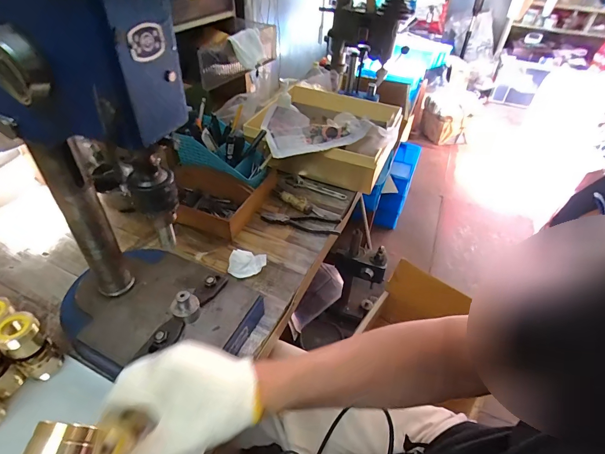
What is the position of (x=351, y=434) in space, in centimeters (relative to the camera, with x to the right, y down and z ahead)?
(7.6, 31.9, 52.3)

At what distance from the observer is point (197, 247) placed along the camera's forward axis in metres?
0.621

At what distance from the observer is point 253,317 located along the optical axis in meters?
0.483

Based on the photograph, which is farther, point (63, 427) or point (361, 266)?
point (361, 266)

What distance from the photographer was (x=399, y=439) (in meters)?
0.497

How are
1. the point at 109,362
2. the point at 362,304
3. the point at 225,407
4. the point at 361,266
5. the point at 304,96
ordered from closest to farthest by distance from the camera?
the point at 225,407 < the point at 109,362 < the point at 304,96 < the point at 361,266 < the point at 362,304

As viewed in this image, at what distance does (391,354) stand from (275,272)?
0.861 feet

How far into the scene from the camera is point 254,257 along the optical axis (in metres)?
0.584

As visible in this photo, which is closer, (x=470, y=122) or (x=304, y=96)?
(x=304, y=96)

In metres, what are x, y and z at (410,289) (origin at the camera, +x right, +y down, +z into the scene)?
(0.275, 0.159, 0.868)

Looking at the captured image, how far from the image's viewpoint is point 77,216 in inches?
15.00

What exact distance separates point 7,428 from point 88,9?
1.489 feet

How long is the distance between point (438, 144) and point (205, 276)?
249.0 centimetres

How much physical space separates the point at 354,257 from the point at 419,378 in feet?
2.552

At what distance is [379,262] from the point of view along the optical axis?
1.089 meters

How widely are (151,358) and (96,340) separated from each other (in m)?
0.146

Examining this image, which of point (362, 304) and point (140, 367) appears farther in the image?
point (362, 304)

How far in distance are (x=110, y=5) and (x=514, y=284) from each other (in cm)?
176.0

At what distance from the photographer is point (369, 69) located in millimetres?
1994

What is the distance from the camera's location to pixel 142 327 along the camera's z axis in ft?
1.456

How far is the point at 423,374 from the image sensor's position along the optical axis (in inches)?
14.61

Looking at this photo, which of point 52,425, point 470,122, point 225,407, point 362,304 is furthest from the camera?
point 470,122

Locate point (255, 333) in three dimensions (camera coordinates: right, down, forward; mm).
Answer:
(-69, 156, 497)
